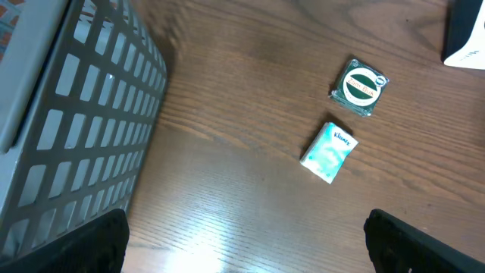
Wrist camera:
Q: Which way sideways should the mint wipes pack move so that it sits halfway across the photo horizontally? Format: JSON
A: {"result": "left"}
Q: Getting the mint wipes pack to the grey lattice-walled plastic basket at (78, 113) means moving it which way on screen, right or left? Format: JSON
A: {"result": "left"}
Q: In comparison to the dark green round-labelled Zam-Buk tin at (362, 83), how is the grey lattice-walled plastic basket at (78, 113) placed relative to the camera: farther or closer? Format: JSON
A: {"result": "closer"}
Q: Is the dark green round-labelled Zam-Buk tin at (362, 83) over 3.8 inches wide? Format: JSON
A: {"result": false}
